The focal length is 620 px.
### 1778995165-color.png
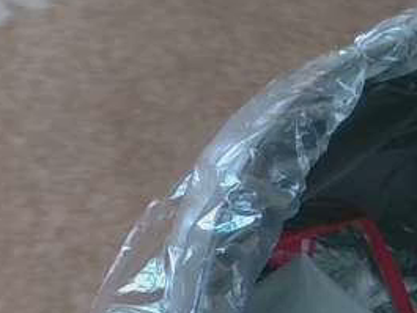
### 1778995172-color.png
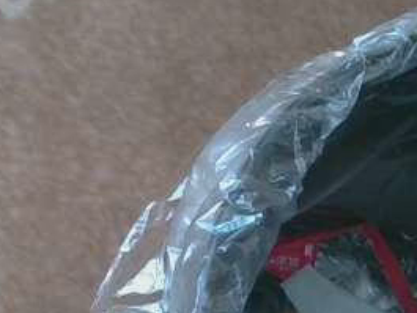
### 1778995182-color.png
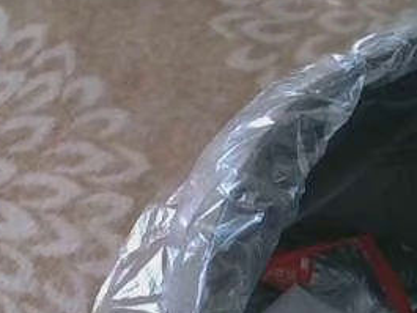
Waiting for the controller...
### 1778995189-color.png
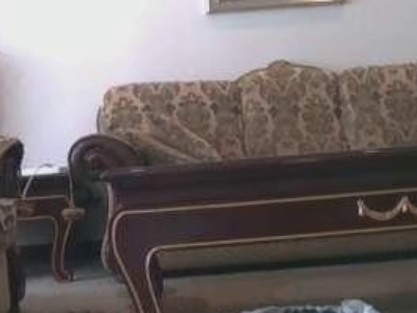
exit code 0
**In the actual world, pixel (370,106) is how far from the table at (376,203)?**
195.0 cm

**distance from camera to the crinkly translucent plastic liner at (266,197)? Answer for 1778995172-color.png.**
17.2 cm

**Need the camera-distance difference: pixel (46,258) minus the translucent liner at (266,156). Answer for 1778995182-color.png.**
34.3 cm

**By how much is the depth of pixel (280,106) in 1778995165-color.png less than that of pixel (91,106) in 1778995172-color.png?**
37.2 cm

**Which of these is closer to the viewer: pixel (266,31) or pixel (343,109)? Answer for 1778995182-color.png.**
pixel (343,109)

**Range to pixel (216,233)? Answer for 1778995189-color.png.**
153.5 cm

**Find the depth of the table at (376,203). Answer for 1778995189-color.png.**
157.6 cm

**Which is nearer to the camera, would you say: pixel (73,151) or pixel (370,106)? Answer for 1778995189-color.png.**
pixel (73,151)

